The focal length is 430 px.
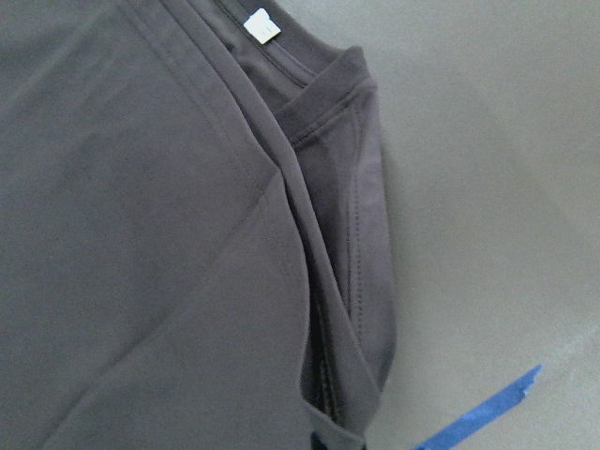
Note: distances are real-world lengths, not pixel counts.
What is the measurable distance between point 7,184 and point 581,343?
32.8 cm

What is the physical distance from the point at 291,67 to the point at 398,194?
9.0 centimetres

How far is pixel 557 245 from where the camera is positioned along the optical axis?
0.217m

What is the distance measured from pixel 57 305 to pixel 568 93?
30.2 cm

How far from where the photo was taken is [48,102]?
258 mm

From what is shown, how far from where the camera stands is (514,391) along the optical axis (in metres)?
0.218

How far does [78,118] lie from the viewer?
25.7cm

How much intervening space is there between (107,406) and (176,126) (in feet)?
0.531

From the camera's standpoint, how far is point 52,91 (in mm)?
257

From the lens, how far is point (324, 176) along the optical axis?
231mm

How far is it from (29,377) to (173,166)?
148 mm

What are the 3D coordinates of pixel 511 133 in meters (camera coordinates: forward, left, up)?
(0.220, -0.107, 0.046)

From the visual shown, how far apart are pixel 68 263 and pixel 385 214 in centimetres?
18.5

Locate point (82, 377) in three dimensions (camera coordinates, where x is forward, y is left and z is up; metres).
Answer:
(0.246, 0.125, -0.088)

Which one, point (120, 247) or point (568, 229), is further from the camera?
point (120, 247)

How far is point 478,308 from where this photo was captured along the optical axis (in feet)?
0.726

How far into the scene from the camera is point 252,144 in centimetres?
23.9

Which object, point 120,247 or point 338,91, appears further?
point 120,247

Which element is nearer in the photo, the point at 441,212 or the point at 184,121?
the point at 441,212

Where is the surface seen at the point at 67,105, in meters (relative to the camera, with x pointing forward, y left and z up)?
(0.257, 0.139, 0.070)

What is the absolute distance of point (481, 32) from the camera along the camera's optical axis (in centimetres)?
22.3
